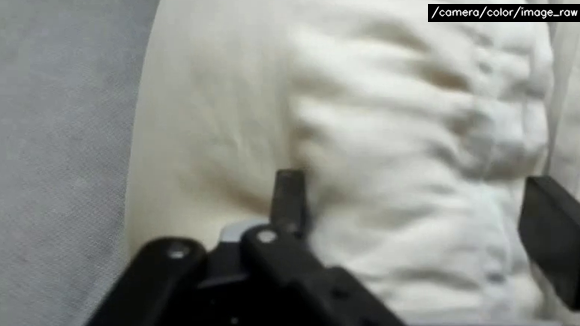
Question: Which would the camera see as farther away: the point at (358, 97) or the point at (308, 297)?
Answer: That's the point at (358, 97).

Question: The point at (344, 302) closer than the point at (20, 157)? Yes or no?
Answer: Yes

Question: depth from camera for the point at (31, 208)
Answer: Estimated at 42.6 centimeters.

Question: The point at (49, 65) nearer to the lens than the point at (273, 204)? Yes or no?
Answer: No

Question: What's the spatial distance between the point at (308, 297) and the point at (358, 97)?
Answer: I'd say 8.0 centimeters.

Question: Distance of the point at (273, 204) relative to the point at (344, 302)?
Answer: It's about 5.5 centimeters.

